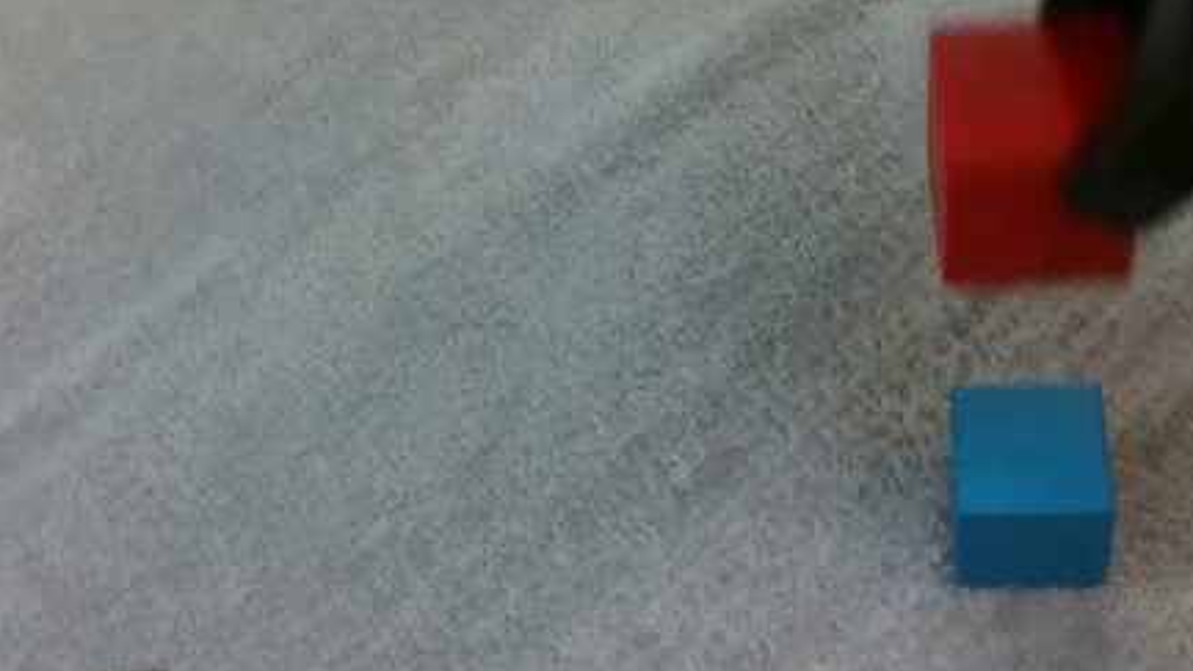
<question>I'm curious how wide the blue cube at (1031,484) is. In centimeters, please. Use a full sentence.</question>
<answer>The breadth of the blue cube at (1031,484) is about 3.7cm.</answer>
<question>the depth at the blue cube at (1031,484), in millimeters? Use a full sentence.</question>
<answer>The blue cube at (1031,484) is at a depth of 399mm.</answer>
